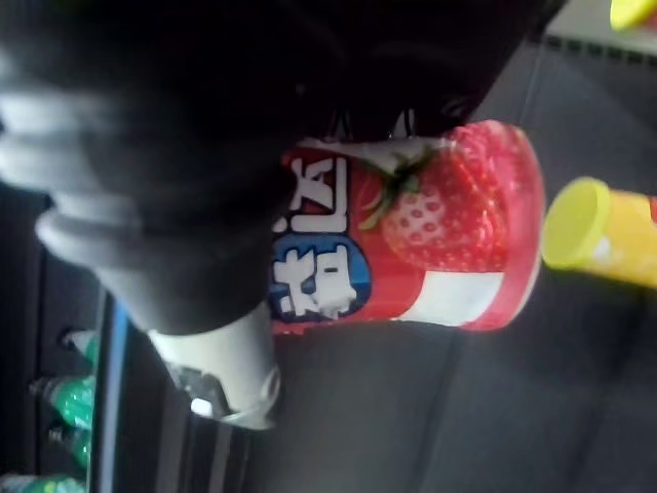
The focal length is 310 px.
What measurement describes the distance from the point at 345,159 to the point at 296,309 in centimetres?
4.2

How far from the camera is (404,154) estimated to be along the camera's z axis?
3.19 inches

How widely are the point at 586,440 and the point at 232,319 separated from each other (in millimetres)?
564

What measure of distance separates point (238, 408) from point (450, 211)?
0.076 meters

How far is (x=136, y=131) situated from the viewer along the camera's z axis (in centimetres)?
4.5

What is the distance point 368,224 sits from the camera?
8.3 centimetres

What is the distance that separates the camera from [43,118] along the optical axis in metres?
0.044

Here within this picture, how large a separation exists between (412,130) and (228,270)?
2.94 inches

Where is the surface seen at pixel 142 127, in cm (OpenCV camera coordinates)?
(-2.6, -1.9, 4.5)

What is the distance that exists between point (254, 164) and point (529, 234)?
77 millimetres

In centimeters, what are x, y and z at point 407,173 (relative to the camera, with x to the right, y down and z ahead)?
(2.3, -2.3, 8.2)

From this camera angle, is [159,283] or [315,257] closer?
[159,283]

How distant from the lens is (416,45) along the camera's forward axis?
0.074m

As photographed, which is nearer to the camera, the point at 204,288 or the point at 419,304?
the point at 204,288

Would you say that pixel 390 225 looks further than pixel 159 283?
Yes

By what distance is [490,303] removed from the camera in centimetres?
9.4

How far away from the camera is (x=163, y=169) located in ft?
0.160

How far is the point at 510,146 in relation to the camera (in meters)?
0.079

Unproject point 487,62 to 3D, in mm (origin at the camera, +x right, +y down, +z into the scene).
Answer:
(46, -54, 86)

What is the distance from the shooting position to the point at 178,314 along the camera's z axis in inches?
2.64
